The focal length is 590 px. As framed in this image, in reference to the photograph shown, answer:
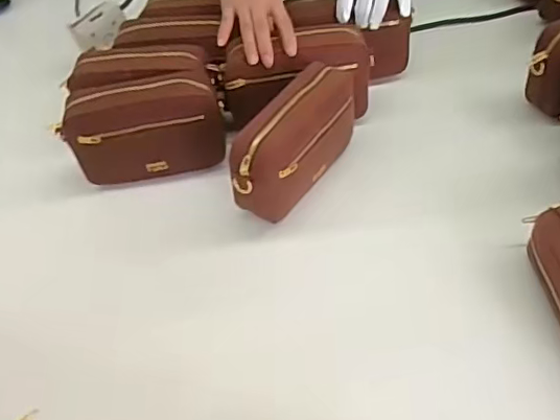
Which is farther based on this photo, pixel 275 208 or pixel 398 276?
pixel 398 276

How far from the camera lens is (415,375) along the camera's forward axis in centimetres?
69.4

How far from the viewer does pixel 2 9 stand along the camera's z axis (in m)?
1.101

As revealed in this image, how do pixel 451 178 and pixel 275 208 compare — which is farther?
pixel 451 178

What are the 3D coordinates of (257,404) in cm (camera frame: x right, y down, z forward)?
(-2.8, 24.5, 73.9)

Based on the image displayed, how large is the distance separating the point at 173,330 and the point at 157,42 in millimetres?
384

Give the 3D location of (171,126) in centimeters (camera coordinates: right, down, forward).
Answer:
(-13.2, -10.2, 72.1)

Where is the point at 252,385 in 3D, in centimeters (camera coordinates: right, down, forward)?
(-3.5, 22.3, 75.0)

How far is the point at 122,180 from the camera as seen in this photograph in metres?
0.756

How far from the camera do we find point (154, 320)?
0.760 m

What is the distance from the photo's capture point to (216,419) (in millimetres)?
729

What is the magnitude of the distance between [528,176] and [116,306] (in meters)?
0.530

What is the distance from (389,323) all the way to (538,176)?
251mm

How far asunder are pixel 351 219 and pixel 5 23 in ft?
2.425

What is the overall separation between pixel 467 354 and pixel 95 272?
18.17 inches

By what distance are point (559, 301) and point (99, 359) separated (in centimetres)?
52.0

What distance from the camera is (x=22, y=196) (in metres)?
0.741

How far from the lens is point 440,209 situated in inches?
28.80

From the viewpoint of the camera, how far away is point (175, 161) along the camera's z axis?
75.6 centimetres

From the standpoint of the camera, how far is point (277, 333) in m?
0.774

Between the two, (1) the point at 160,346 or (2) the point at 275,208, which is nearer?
(2) the point at 275,208
